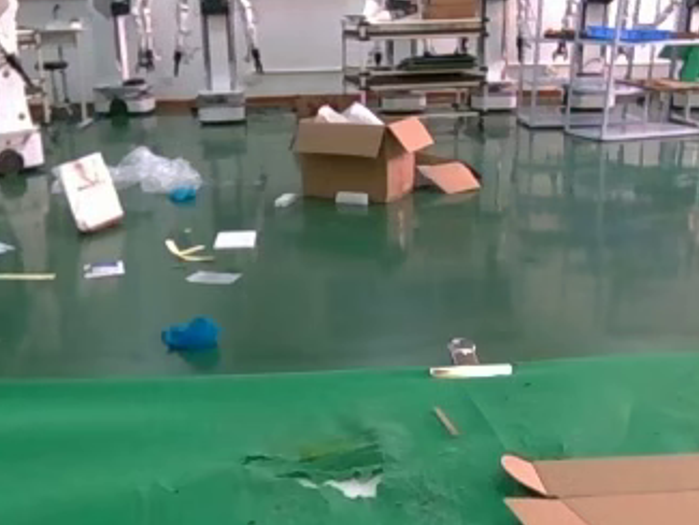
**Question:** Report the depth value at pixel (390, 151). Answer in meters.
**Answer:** Around 4.231 m.

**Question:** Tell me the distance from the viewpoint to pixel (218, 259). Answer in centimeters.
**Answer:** Around 348.0 cm.

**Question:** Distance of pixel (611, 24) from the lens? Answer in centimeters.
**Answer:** Around 530.5 cm.

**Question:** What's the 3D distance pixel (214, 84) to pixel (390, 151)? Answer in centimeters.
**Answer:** Around 227.4 cm.

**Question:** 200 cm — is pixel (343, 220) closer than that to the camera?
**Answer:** No.

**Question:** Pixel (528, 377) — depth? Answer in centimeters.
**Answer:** Around 75.0 cm.

